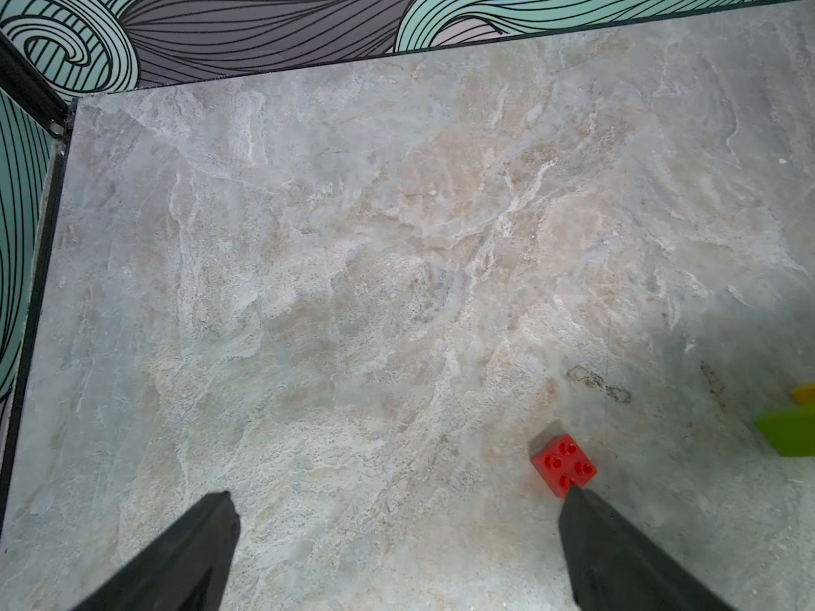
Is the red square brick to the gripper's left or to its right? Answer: right
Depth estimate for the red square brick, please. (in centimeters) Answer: 26.2 centimeters
